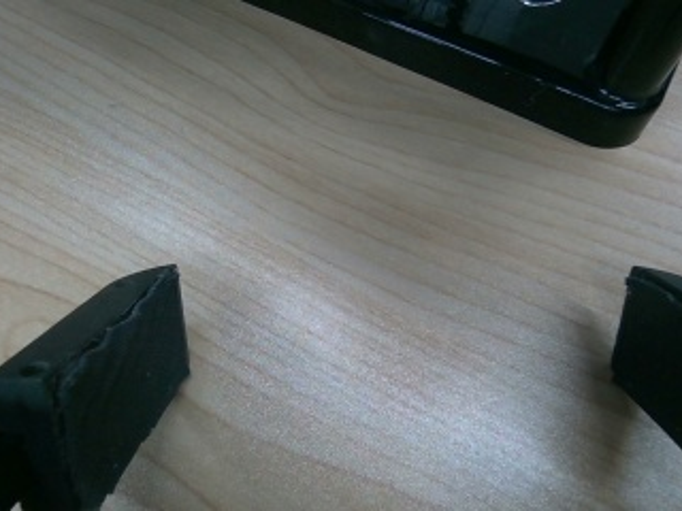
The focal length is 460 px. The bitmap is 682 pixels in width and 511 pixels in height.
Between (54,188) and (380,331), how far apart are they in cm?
9.3

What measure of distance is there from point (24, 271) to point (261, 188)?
0.059m

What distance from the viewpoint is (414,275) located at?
109 mm

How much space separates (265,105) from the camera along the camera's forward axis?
13.4 centimetres

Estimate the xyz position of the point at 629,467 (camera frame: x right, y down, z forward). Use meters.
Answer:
(0.058, 0.042, 0.089)

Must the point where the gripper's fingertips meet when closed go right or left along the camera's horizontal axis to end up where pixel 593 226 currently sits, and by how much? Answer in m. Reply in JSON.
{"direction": "right", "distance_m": 0.050}

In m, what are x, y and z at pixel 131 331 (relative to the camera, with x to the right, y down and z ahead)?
(-0.031, 0.011, 0.069)

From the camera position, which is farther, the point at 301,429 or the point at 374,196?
the point at 374,196

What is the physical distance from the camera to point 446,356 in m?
0.101

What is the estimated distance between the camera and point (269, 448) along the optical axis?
0.094 m

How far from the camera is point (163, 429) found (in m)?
0.096

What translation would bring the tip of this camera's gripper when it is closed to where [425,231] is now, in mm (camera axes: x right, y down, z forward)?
(8, -12, 2)

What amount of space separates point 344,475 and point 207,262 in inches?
2.25

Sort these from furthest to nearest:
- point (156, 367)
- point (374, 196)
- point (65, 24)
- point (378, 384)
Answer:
point (65, 24)
point (374, 196)
point (378, 384)
point (156, 367)

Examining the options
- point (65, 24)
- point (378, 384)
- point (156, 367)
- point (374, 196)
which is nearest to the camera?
point (156, 367)

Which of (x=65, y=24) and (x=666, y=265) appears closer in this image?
(x=666, y=265)

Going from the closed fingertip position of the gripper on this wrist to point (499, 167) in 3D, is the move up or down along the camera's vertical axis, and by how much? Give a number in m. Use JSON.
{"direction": "up", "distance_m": 0.030}

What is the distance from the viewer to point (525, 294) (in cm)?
10.6

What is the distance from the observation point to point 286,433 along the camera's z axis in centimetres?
9.5

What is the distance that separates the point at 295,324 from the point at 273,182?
0.039 metres

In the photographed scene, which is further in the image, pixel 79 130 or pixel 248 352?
pixel 79 130

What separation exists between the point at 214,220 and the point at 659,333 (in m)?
0.097

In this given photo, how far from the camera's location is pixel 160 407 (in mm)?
78

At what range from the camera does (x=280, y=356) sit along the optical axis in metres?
0.102

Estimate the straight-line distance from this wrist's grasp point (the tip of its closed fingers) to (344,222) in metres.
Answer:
0.020

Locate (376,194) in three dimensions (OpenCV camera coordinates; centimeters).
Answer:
(0.9, -1.6, 11.9)

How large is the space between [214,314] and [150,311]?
0.111ft
